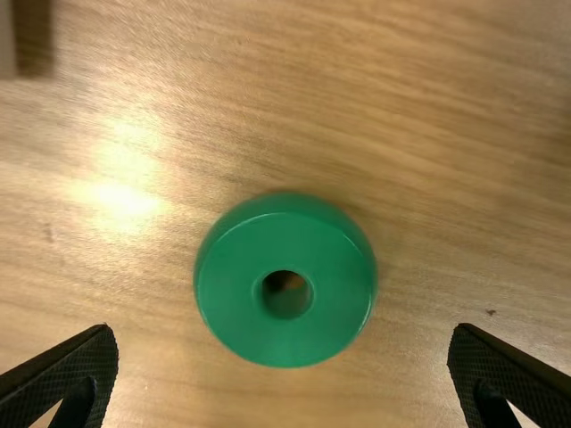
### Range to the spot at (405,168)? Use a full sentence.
The z-distance from the camera to the spot at (405,168) is 11.4cm.

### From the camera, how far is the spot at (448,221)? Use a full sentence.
The spot at (448,221) has a depth from the camera of 11.8cm.

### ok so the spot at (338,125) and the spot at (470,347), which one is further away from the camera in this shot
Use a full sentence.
Seen from the camera, of the spot at (338,125) and the spot at (470,347) the further one is the spot at (338,125).

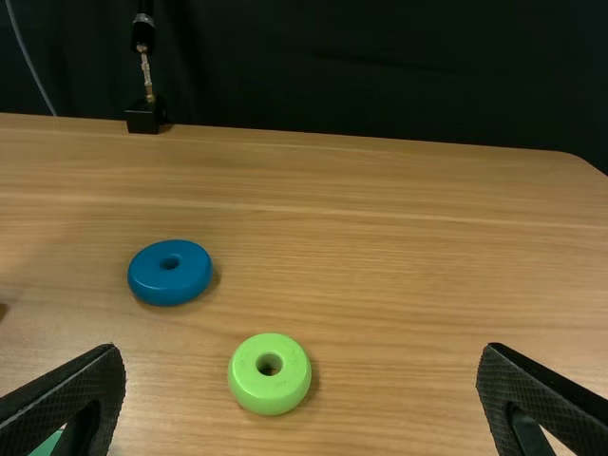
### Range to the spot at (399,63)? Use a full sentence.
The z-distance from the camera to the spot at (399,63) is 63.5cm.

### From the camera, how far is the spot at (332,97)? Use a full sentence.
The spot at (332,97) has a depth from the camera of 67.6cm.

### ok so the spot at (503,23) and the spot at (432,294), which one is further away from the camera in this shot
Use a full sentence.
Seen from the camera, of the spot at (503,23) and the spot at (432,294) the further one is the spot at (503,23).

